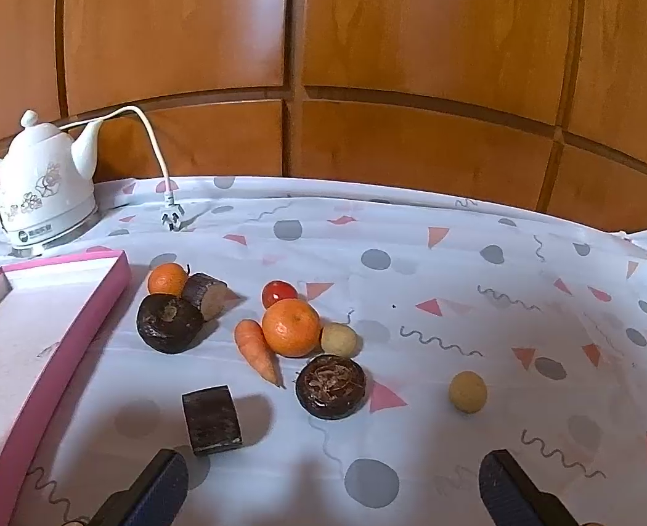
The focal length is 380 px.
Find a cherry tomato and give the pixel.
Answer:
(278, 292)

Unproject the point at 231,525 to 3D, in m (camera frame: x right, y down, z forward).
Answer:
(-0.046, 0.123, 0.146)

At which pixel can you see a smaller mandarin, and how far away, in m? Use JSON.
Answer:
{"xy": [167, 280], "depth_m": 0.281}

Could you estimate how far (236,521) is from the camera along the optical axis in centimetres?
14.8

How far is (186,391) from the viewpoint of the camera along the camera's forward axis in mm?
223

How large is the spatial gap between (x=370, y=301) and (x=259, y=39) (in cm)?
37.6

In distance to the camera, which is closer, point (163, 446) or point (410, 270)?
point (163, 446)

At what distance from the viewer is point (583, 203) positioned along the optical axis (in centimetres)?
50.0

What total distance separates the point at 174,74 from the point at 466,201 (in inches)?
17.75

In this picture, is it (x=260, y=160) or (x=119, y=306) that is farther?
(x=260, y=160)

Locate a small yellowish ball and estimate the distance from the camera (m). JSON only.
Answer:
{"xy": [467, 391], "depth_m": 0.218}

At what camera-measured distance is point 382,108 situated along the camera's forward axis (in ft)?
1.577

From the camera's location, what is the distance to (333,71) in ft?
1.506

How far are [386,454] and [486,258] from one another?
283 millimetres

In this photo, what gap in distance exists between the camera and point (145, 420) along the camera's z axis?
0.198 m

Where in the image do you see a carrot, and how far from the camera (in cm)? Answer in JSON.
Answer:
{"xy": [257, 351], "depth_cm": 24.4}

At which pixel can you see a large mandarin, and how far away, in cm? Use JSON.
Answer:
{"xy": [291, 328], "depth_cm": 24.8}

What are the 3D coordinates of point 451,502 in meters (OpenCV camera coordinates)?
(0.069, 0.123, 0.162)

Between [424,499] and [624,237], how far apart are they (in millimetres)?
559

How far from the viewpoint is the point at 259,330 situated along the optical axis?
0.846 feet

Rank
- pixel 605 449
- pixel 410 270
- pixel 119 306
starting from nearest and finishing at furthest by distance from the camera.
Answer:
1. pixel 605 449
2. pixel 119 306
3. pixel 410 270

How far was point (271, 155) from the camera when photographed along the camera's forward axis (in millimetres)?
522

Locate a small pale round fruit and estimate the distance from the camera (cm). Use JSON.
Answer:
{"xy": [340, 340], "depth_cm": 25.5}
